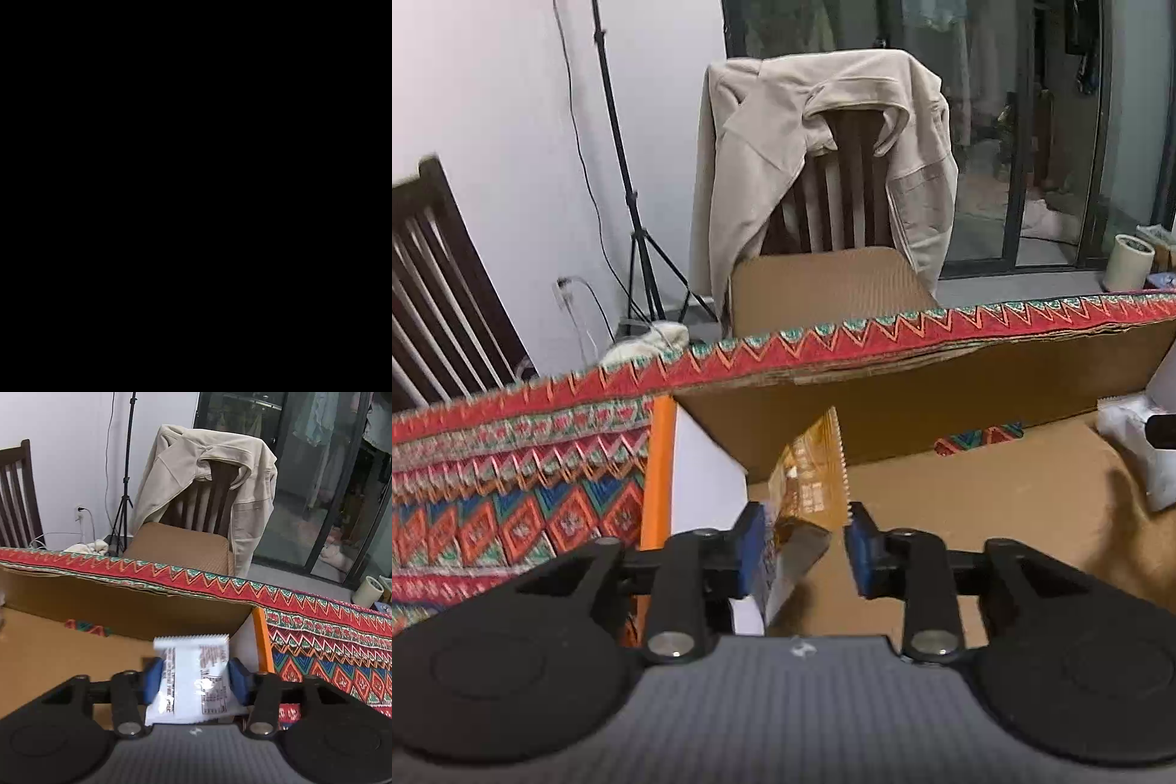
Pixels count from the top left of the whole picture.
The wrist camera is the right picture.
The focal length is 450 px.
Q1. Work out how much farther the patterned cloth at pixel (x=477, y=483) lies from the camera than the surface at (x=1068, y=373) does. In metres, please.
A1. about 0.03 m

Q2. I'm wondering how far the patterned cloth at pixel (x=477, y=483) is from the box at pixel (x=930, y=417). In metres, please.
A2. about 0.29 m

Q3. How far back from the lens is the box at pixel (x=930, y=417) (metres)?
A3. about 0.22 m

Q4. What's the distance from my viewpoint to the surface at (x=427, y=458) (metres)?
A4. about 0.27 m

Q5. Compare the depth of the surface at (x=491, y=87) and the surface at (x=998, y=43). Which is farther?
A5. the surface at (x=998, y=43)

Q6. The surface at (x=768, y=346) closer than the surface at (x=883, y=28)? (Y/N)
A6. Y

Q7. is the surface at (x=1118, y=461) closer than 0.4 m to the camera
(Y/N)
A7. Y

Q8. Give me the direct distance from the surface at (x=998, y=43) to the surface at (x=1118, y=461). In metres, please.
A8. about 2.03 m

